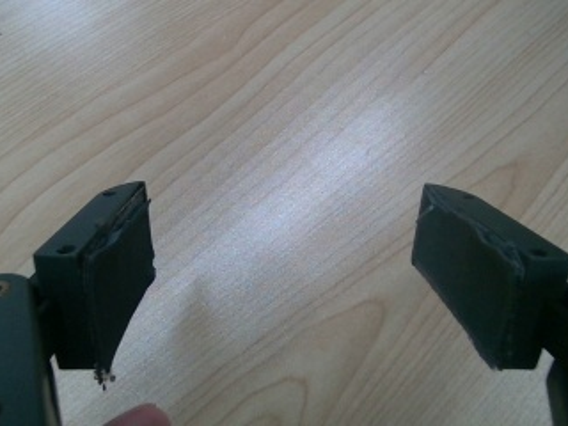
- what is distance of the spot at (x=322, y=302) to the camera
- The spot at (x=322, y=302) sits about 13.4 cm away.
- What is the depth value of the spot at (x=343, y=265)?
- Around 14.0 cm.
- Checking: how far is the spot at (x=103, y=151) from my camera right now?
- It's 15.4 cm away.
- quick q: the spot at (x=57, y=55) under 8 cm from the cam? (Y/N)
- N
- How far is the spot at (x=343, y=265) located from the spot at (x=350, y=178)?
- approx 3.5 cm
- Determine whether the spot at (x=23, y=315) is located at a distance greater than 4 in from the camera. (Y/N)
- N
